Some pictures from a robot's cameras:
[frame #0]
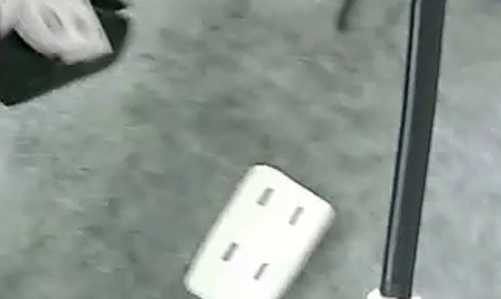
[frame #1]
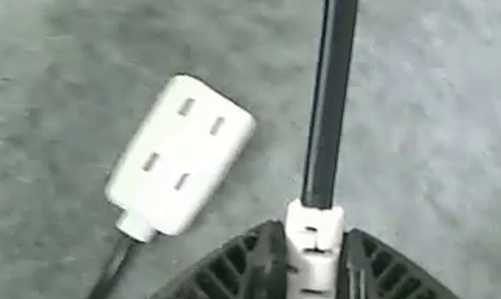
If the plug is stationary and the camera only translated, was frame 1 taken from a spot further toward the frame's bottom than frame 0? yes
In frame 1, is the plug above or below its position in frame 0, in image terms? above
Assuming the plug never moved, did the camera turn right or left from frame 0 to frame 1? right
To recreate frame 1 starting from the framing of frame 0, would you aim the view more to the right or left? right
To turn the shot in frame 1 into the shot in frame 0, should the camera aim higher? yes
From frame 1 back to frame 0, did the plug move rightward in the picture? yes
